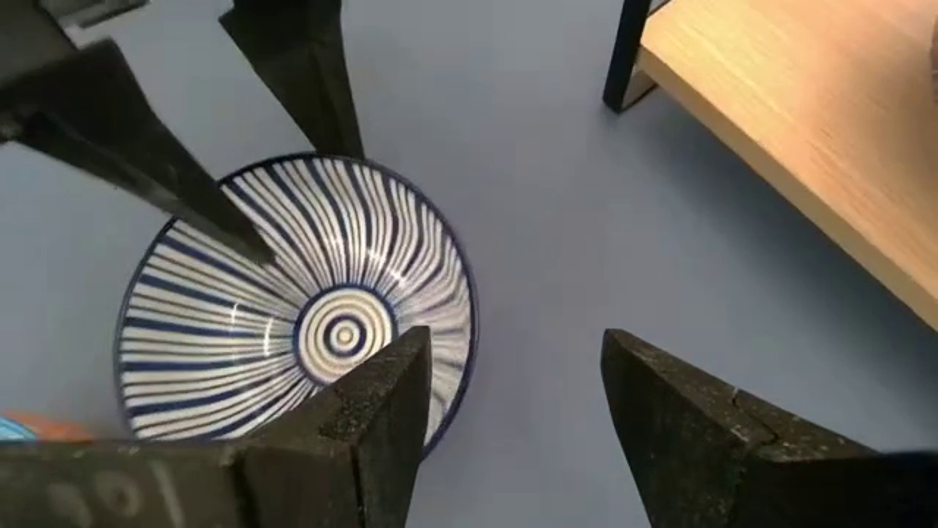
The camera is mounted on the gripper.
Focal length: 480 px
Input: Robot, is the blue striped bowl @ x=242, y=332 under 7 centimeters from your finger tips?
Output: No.
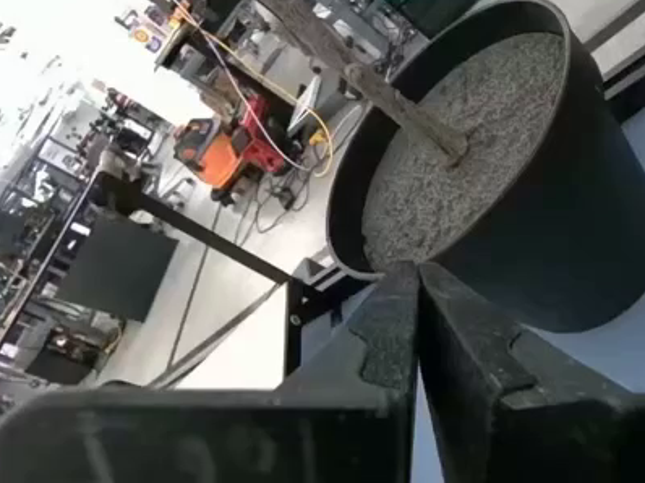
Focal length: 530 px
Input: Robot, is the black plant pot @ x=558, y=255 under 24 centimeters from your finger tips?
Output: Yes.
